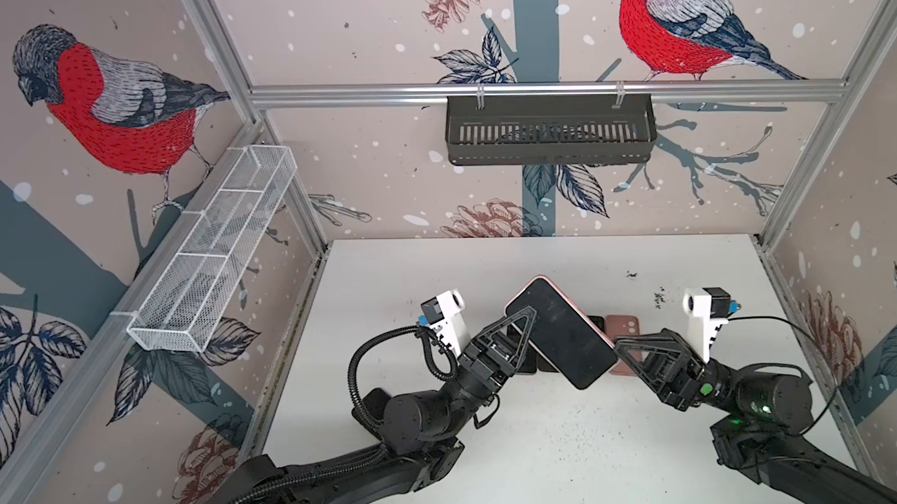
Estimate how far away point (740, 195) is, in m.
1.20
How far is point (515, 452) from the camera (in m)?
0.89
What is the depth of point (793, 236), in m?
1.20
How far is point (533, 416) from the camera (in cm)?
93.2
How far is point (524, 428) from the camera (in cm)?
91.1
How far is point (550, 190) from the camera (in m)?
1.19
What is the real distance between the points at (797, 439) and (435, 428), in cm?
44.1
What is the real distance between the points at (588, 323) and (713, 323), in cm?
14.9
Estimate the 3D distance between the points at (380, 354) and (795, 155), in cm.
103.3
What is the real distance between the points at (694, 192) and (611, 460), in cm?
70.5
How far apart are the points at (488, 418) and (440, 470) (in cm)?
9.1
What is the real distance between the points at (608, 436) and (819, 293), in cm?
60.4
